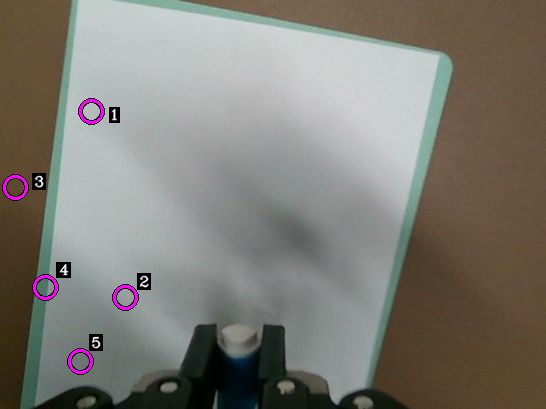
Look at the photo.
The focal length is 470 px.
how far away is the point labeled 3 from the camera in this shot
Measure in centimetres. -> 29.0
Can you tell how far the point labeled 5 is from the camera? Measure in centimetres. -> 30.5
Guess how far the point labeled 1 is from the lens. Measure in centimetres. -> 27.6
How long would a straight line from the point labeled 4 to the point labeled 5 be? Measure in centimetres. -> 5.4
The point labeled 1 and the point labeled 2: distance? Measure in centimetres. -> 11.7
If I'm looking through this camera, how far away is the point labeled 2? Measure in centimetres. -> 29.5
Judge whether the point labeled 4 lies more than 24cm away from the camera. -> Yes.
